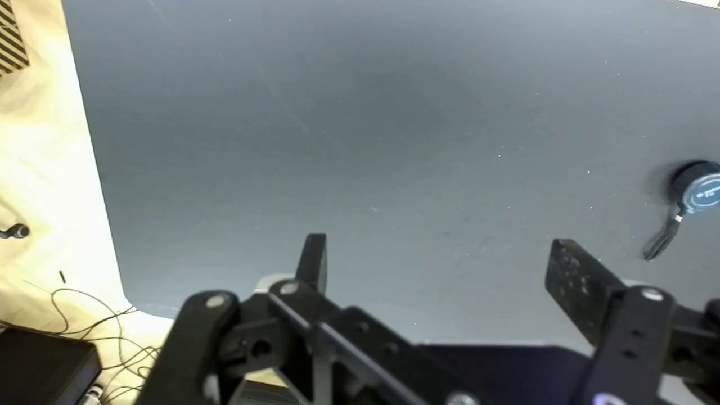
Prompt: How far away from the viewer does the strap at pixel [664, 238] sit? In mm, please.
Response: 614 millimetres.

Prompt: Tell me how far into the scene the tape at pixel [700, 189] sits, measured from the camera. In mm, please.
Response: 537 millimetres.

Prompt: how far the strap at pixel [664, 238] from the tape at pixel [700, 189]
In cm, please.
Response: 10.4 centimetres.

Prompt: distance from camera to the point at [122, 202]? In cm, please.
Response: 69.2 centimetres.

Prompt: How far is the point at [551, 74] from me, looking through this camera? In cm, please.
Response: 50.1 centimetres.

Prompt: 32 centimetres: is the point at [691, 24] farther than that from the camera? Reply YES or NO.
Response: YES.

